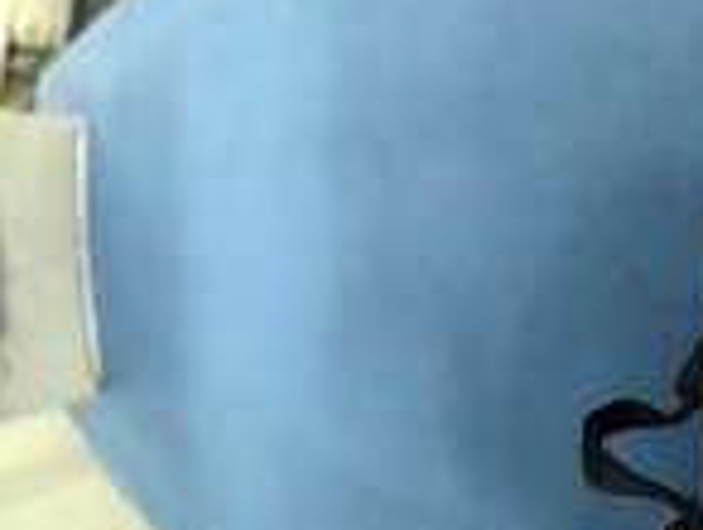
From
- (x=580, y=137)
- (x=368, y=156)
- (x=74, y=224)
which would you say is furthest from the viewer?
(x=74, y=224)

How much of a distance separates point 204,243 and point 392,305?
9.6cm

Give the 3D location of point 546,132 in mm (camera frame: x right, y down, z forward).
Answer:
(49, -31, 83)

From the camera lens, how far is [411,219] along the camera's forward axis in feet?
0.356

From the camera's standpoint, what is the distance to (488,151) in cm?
9.2

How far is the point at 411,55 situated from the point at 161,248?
162 mm

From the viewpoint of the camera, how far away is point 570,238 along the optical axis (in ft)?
0.282

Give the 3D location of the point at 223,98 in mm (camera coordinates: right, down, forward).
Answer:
(-54, -68, 140)

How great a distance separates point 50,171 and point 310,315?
0.218m

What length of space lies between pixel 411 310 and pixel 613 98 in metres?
0.081

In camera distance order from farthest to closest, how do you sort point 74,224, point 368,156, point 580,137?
point 74,224, point 368,156, point 580,137

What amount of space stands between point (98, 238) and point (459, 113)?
255 millimetres

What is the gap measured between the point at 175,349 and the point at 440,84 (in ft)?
0.628

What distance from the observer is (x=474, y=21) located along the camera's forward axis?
8.3 centimetres

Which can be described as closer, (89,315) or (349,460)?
(349,460)

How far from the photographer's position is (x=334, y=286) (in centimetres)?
13.0

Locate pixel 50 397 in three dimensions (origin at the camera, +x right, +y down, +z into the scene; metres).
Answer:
(-0.230, 0.115, 0.235)

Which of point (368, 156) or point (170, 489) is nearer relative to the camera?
point (368, 156)

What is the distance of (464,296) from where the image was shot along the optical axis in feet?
0.344

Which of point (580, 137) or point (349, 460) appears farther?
point (349, 460)

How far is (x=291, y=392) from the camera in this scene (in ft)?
0.504

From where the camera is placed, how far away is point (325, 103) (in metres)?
0.115

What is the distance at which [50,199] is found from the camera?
21.0 centimetres
